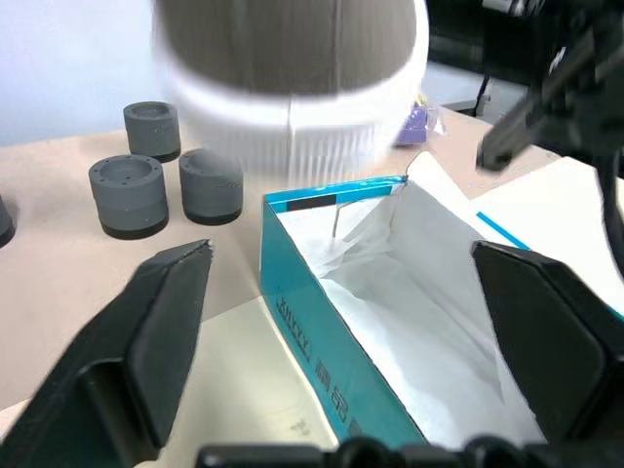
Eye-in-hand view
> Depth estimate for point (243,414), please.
23.6 centimeters
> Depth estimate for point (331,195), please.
30.0 centimeters
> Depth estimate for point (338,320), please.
20.2 centimeters
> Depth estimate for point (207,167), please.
37.2 centimeters
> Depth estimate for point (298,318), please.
25.5 centimeters
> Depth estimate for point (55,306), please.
28.7 centimeters
